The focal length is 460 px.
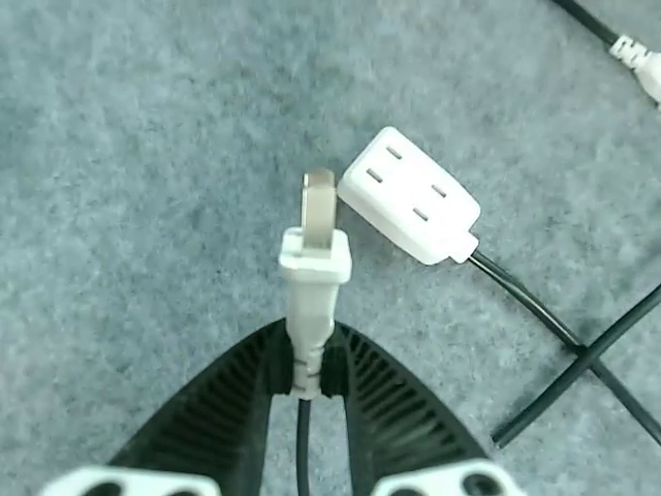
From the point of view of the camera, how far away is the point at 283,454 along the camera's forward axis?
163mm

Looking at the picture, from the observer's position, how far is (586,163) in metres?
0.20

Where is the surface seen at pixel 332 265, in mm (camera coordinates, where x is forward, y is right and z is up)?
(98, -2, -3)

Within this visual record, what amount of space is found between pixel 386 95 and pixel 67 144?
127 millimetres

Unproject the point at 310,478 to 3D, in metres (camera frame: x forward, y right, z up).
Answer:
(0.162, -0.011, -0.080)

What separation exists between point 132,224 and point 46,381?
0.197ft

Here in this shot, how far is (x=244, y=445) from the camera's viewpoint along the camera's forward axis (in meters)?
0.09

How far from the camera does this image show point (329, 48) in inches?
7.82

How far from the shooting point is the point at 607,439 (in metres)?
0.18

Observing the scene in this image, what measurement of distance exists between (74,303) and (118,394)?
35mm

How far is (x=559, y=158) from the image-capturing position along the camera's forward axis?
0.20 metres

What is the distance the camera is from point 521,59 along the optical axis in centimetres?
21.1

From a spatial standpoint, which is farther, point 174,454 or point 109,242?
point 109,242

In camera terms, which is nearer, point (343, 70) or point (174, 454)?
point (174, 454)

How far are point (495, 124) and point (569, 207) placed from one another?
47 mm

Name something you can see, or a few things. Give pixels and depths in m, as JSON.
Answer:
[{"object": "white two-prong plug", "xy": [315, 271], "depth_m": 0.097}]

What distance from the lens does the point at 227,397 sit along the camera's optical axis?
0.10 meters

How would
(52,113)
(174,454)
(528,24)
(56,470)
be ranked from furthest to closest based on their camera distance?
(528,24), (52,113), (56,470), (174,454)
